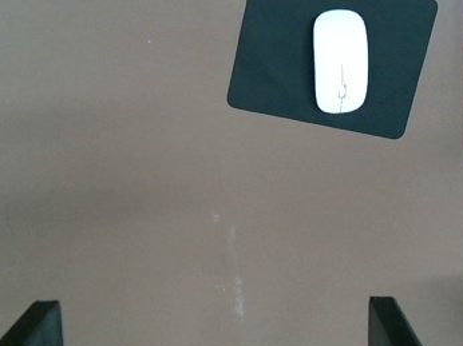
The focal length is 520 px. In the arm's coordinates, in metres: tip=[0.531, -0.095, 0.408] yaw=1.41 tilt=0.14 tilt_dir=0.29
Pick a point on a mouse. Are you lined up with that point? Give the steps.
Mouse: pixel (340, 36)
Going straight down, the gripper lands at: (216, 87)
Offset right in the image ≈ 0.134 m
Offset up in the image ≈ 0.053 m
Image right, in the arm's axes = (cos(yaw), sin(yaw)) = (cos(1.41), sin(1.41)) = (0.160, 0.987)
Image up, in the arm's axes = (-sin(yaw), cos(yaw)) = (-0.987, 0.160)
Move = offset right * image right + offset up * image up = 0.134 * (0.160, 0.987) + 0.053 * (-0.987, 0.160) = (-0.031, 0.141) m
New position = tip + move = (0.531, -0.095) + (-0.031, 0.141) = (0.500, 0.046) m
Distance to move = sqrt((-0.031)^2 + 0.141^2) = 0.144 m
Lined up (within 0.02 m)? 0.144 >= 0.02, so no
